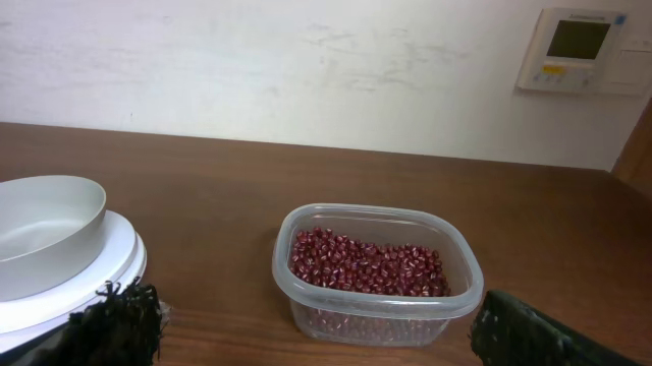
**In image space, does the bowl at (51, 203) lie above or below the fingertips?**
above

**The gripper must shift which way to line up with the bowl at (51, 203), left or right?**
left

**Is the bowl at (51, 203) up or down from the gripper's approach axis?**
down

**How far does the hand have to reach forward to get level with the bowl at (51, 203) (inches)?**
7.7in

